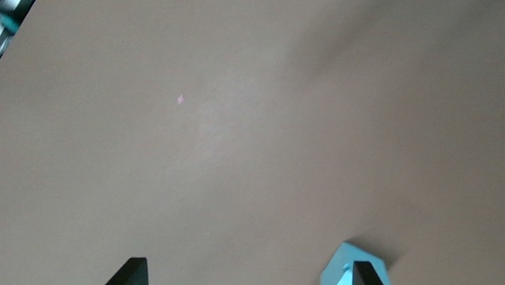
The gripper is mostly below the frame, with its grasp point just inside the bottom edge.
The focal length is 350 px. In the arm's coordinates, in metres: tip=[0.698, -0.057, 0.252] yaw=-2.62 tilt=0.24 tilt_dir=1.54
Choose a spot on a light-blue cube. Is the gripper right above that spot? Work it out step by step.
Light-blue cube: at (336, 278)
Going straight down, the gripper lands at: (292, 137)
Error right in the image ≈ 0.056 m
Error up in the image ≈ -0.160 m
Image right, in the arm's axes = (cos(yaw), sin(yaw)) = (cos(-2.62), sin(-2.62)) = (-0.867, -0.498)
Image up, in the arm's axes = (-sin(yaw), cos(yaw)) = (0.498, -0.867)
Move = error right · image right + error up · image up = 0.056 · (-0.867, -0.498) + (-0.160) · (0.498, -0.867) = (-0.128, 0.111) m
New position = tip + move = (0.698, -0.057) + (-0.128, 0.111) = (0.570, 0.054) m
Length of the move = √((-0.128)² + 0.111²) = 0.169 m
Lined up (within 0.02 m)? 0.169 ≥ 0.02, so no
